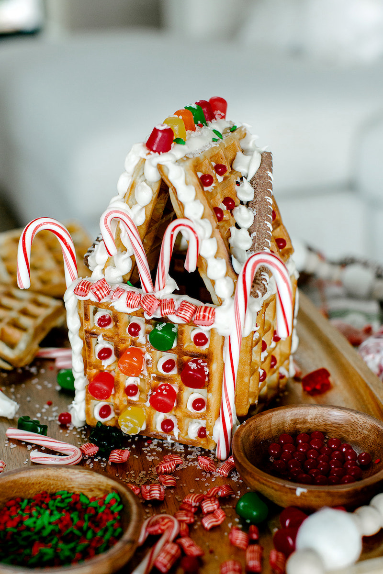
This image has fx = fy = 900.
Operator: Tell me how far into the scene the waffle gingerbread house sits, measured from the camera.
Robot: around 60.9 centimeters
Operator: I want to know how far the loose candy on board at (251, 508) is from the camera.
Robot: around 55.8 centimeters
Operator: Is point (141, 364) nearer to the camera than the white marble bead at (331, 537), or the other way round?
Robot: the white marble bead at (331, 537)
